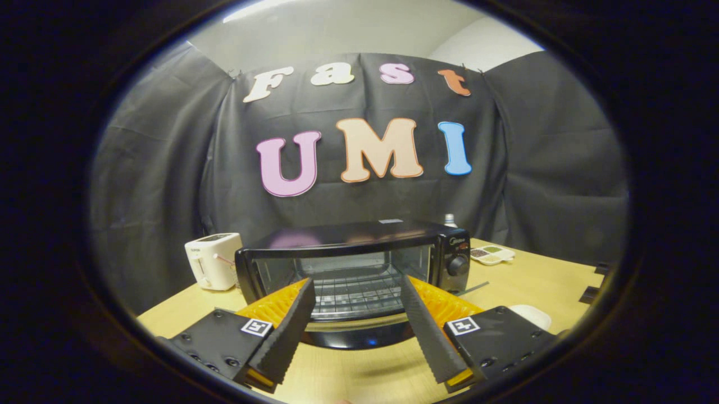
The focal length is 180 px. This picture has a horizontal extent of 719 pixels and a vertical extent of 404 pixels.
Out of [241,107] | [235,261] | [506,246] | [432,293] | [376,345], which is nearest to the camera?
[432,293]

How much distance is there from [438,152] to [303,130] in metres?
0.637

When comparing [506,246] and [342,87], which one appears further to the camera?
[506,246]

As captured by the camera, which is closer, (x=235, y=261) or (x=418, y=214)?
(x=235, y=261)

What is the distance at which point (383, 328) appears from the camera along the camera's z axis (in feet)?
0.797

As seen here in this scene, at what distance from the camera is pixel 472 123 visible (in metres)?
0.779

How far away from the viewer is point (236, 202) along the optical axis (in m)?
0.721

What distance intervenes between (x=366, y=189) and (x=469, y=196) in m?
0.509

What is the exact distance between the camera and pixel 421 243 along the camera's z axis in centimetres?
24.5

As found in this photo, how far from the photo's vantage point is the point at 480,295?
321mm

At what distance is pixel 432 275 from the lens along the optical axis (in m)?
0.250

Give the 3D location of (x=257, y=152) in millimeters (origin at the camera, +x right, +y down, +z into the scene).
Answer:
(-502, -310, 727)

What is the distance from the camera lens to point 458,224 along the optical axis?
806mm

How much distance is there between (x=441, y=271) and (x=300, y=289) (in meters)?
0.207

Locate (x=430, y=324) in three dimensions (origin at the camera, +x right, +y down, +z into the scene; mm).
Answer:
(34, 67, 72)

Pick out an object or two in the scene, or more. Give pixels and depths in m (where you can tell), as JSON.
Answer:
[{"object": "wooden table", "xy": [528, 280]}, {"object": "toaster oven", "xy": [360, 263], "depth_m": 0.447}, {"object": "small tray", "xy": [492, 255], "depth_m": 0.507}, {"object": "white toaster", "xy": [212, 261], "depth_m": 0.348}, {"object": "wire rack", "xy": [356, 291]}]

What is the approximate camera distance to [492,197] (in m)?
0.822

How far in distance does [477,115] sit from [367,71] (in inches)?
26.73
